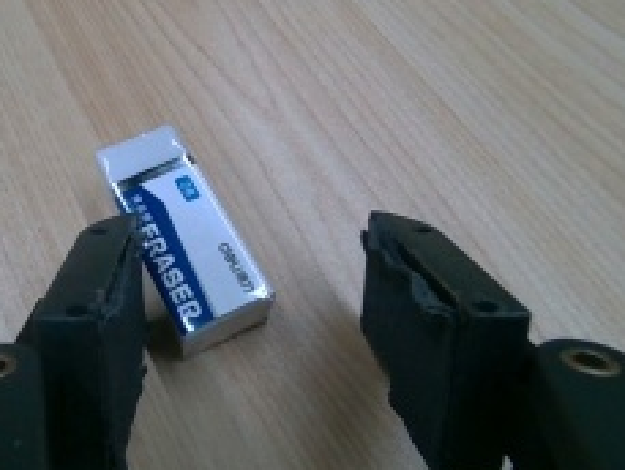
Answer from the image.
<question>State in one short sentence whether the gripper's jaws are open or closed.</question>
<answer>The gripper's jaws are open.</answer>
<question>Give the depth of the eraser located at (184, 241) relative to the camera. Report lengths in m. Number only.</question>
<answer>0.091</answer>
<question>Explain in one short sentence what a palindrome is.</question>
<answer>A palindrome is a word or phrase that reads the same forwards and backwards.</answer>
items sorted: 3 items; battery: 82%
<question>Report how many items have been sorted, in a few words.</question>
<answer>3 items</answer>
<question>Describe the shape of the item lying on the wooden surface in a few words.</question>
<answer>A rectangular block</answer>
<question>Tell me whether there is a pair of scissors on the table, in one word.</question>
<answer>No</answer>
